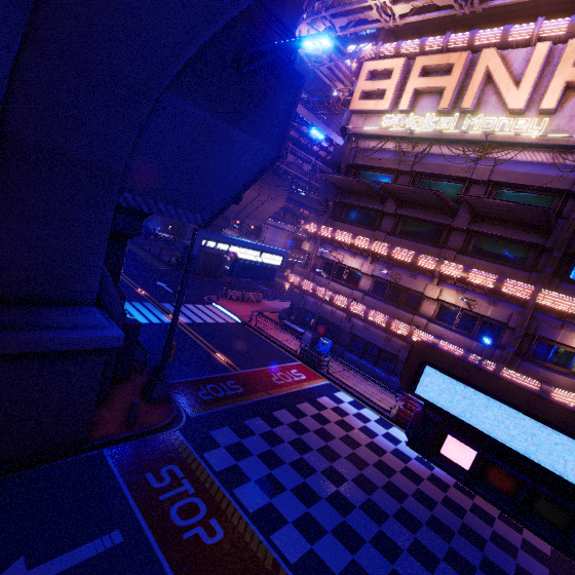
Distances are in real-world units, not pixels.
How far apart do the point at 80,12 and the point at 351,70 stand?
28256 millimetres

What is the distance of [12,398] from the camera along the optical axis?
327 inches

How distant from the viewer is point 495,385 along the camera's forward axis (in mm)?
4554

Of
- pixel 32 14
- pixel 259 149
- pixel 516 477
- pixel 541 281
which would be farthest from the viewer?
pixel 541 281

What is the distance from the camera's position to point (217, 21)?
614cm

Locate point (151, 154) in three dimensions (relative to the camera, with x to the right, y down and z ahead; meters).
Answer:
(-4.25, -4.12, 10.31)

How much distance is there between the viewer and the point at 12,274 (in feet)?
25.7

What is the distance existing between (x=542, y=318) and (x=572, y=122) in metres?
10.1

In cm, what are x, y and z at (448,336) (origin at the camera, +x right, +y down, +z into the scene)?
(1020, 314, 2094)

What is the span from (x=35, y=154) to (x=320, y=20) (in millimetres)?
26086

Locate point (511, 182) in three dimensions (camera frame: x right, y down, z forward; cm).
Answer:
(1304, -608, 1949)

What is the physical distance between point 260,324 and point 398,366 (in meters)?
11.0

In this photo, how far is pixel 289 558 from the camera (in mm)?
8866

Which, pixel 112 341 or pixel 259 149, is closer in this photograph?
pixel 112 341

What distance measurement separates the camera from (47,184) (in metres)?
7.76

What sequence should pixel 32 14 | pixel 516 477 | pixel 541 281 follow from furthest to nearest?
1. pixel 541 281
2. pixel 32 14
3. pixel 516 477

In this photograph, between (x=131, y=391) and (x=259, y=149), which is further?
(x=131, y=391)

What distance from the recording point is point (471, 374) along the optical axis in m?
4.75

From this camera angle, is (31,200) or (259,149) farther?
(259,149)

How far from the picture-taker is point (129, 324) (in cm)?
1334

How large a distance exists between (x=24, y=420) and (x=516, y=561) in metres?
16.6

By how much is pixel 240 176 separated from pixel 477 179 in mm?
15417

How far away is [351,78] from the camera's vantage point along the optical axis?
34115 mm
